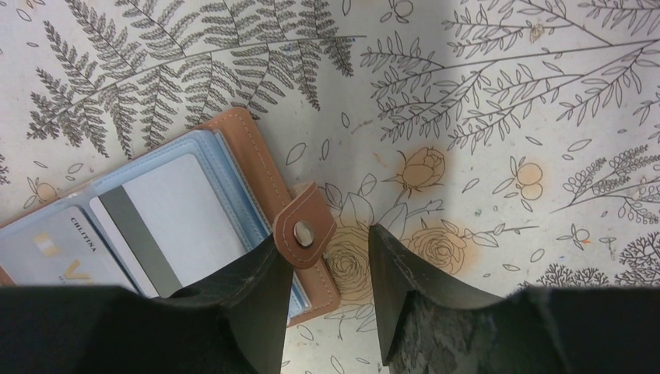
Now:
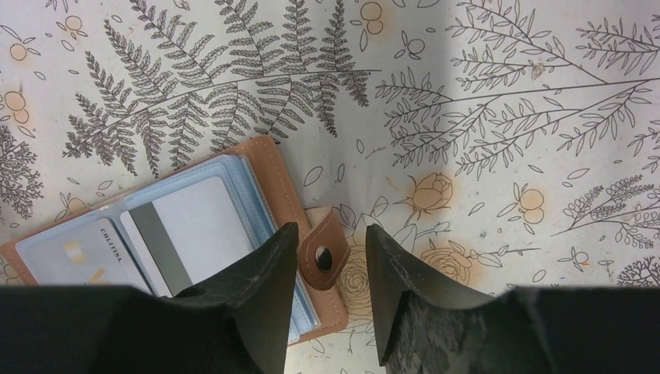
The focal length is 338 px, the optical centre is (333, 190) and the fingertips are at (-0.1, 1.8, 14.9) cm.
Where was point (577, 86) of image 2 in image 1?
[579, 48]
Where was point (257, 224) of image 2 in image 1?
[237, 203]
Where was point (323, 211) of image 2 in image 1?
[305, 185]
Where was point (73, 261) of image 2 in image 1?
[46, 254]
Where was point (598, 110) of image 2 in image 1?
[601, 75]
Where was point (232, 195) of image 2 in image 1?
[208, 174]
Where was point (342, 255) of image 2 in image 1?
[326, 232]
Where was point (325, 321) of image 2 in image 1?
[316, 302]
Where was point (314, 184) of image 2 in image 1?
[298, 162]
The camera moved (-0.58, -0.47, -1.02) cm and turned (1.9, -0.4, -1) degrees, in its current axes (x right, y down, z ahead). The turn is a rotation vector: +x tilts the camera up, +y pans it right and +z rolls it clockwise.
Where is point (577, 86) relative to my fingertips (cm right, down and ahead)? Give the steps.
Match in image 1: (579, 48)
Lens distortion: small
With the camera's turn undone = (579, 48) rotated by (-1.9, 0.4, 1) degrees = (582, 65)
Disparity in y = 65 - 86 = -21 px
Pixels from centre = 65 - 190 = -125 px
Depth = (focal length × move down - pixels from centre × move ahead) / disparity = (338 × (-0.47) - (-125) × (-1.02)) / (-21) = (-158.86 - 127.5) / (-21) = -286.36 / (-21) = 13.6 cm
Right of the camera ≈ 10.0 cm
Down from the camera ≈ -4.3 cm
From the fingertips = (right, down, depth) - fingertips = (10.0, -4.3, 13.6) - (-0.1, 1.8, 14.9) = (10.1, -6.1, -1.3) cm
Between the fingers? no
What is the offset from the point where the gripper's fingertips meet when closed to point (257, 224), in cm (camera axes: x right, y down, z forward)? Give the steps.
Match in image 1: (237, 203)
Lens distortion: small
With the camera's turn undone = (237, 203) rotated by (-1.9, 0.4, 1) degrees = (239, 213)
Disparity in x = 239 - 257 = -18 px
Pixels from centre = 239 - 333 = -94 px
Depth = (focal length × move right - pixels from centre × move ahead) / disparity = (338 × (-0.58) - (-94) × (-1.02)) / (-18) = (-196.04 - 95.88) / (-18) = -291.92 / (-18) = 16.2 cm
Right of the camera = (x - centre x) × depth / focal length = (257 - 333) × 16.2 / 338 = -3.6 cm
Down from the camera = (y - centre y) × depth / focal length = (224 - 190) × 16.2 / 338 = 1.6 cm
From the fingertips = (right, down, depth) - fingertips = (-3.6, 1.6, 16.2) - (-0.1, 1.8, 14.9) = (-3.5, -0.2, 1.3) cm
Between the fingers? maybe
